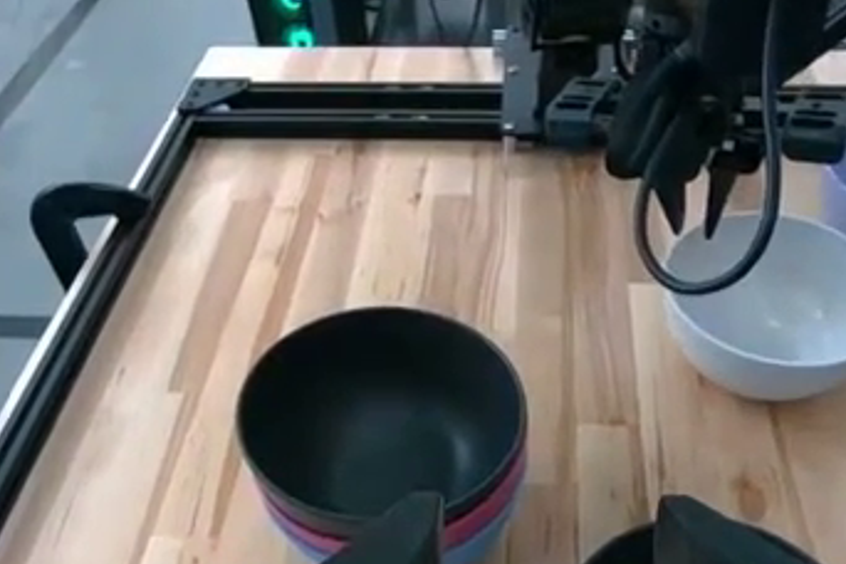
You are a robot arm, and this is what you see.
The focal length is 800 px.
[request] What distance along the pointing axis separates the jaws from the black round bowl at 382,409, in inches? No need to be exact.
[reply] 14 in more.
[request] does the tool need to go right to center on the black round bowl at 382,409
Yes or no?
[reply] no
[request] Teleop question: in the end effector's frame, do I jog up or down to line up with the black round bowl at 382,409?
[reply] Move the gripper down.
